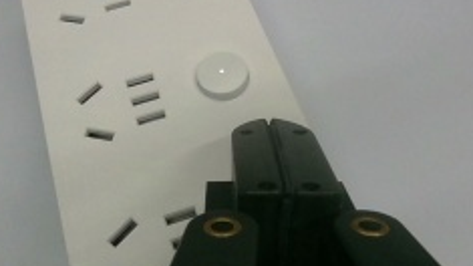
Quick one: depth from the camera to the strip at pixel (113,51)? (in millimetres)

133 mm.

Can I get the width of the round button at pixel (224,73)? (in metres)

0.016 m.

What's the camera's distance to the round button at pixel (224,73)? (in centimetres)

12.6 cm.

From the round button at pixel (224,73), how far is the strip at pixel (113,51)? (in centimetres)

3.5 cm.

